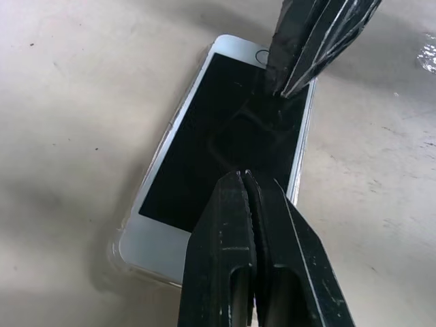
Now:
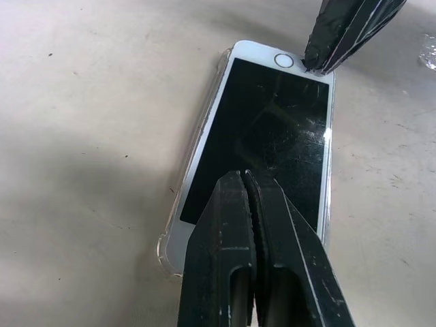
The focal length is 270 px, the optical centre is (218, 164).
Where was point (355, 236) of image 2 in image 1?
[323, 240]
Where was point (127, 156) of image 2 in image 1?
[97, 149]
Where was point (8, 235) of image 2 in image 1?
out of view
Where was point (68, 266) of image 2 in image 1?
[24, 254]
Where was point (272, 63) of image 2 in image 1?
[253, 59]
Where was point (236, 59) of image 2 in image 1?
[215, 54]
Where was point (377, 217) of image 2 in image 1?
[349, 222]
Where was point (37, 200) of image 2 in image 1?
[2, 188]
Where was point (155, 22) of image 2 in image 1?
[142, 16]
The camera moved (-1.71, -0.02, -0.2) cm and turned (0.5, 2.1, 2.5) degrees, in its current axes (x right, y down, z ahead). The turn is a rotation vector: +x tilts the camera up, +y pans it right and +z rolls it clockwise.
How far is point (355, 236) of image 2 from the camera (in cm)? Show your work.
Same point in image 1: (323, 240)
Lens distortion: small
With the camera's turn undone = (323, 240) rotated by (-0.5, -2.1, -2.5) degrees = (315, 237)
Shift in x = 315 − 355 = -40 px
Pixels from centre = 315 − 218 = 97 px
Depth = (focal length × move right − pixels from centre × move ahead) / shift = (270 × (-1.71) − 97 × (-0.2)) / (-40) = (-461.7 − (-19.4)) / (-40) = -442.3 / (-40) = 11.1 cm
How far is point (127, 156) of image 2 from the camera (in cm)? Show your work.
Same point in image 1: (97, 149)
Lens distortion: small
With the camera's turn undone = (97, 149) rotated by (-0.5, -2.1, -2.5) degrees = (84, 157)
Shift in x = 84 − 127 = -43 px
Pixels from centre = 84 − 218 = -134 px
Depth = (focal length × move right − pixels from centre × move ahead) / shift = (270 × (-1.71) − (-134) × (-0.2)) / (-43) = (-461.7 − 26.8) / (-43) = -488.5 / (-43) = 11.4 cm
